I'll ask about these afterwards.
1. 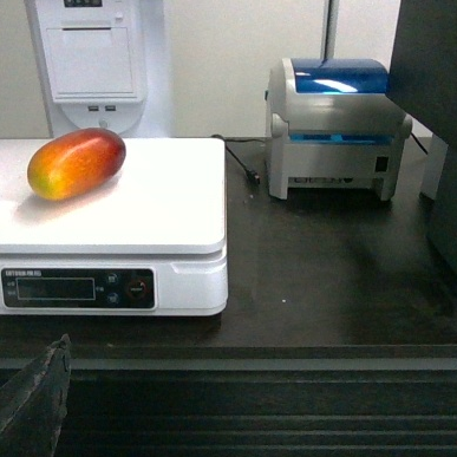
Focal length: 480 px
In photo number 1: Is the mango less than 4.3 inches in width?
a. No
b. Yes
b.
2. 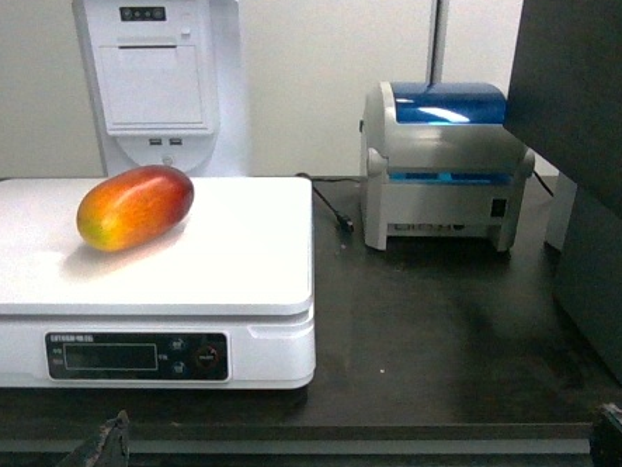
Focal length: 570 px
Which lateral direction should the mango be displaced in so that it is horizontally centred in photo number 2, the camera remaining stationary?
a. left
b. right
b.
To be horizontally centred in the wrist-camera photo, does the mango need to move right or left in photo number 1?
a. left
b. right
b.
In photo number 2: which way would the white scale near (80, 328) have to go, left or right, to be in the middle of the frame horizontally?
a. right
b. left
a.
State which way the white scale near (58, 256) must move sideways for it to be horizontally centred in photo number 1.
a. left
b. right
b.
